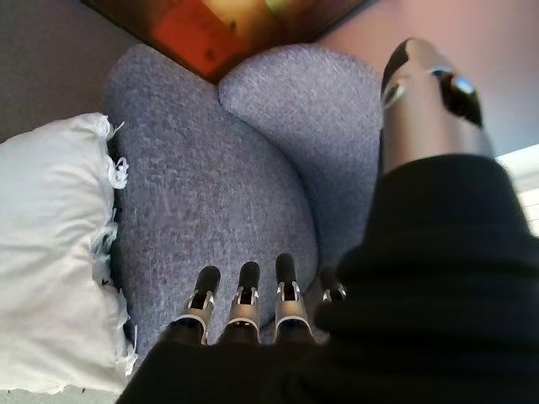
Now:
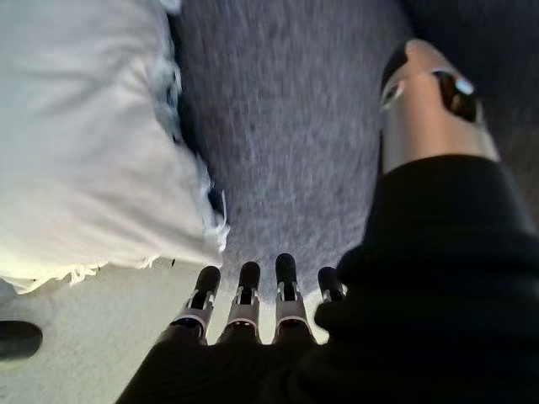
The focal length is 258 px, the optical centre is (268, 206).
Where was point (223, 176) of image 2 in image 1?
[138, 313]
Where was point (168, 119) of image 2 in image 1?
[101, 267]
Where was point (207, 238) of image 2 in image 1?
[117, 366]
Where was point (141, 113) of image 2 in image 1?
[82, 275]
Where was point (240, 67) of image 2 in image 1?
[161, 241]
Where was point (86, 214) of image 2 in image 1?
[20, 355]
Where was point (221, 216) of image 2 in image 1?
[132, 346]
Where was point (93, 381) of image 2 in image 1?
out of view
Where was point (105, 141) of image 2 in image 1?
[49, 298]
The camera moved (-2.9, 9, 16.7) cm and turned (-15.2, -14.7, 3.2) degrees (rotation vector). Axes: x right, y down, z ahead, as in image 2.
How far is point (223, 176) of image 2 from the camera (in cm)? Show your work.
In image 1: (138, 313)
Lens distortion: small
Without the rotation = (138, 313) rotated by (15.2, 14.7, -3.2) degrees = (222, 238)
Shift in y = 238 − 176 = 62 px
Pixels from centre = 238 − 206 = 32 px
Depth = (focal length × move down − pixels from centre × move ahead) / shift = (258 × 9 − 32 × 16.7) / 62 = (2322 − 534.4) / 62 = 1787.6 / 62 = 28.8 cm
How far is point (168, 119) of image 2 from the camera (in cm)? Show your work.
In image 1: (101, 267)
Lens distortion: small
Without the rotation = (101, 267) rotated by (15.2, 14.7, -3.2) degrees = (188, 200)
Shift in y = 200 − 119 = 81 px
Pixels from centre = 200 − 206 = -6 px
Depth = (focal length × move down − pixels from centre × move ahead) / shift = (258 × 9 − (-6) × 16.7) / 81 = (2322 − (-100.2)) / 81 = 2422.2 / 81 = 29.9 cm
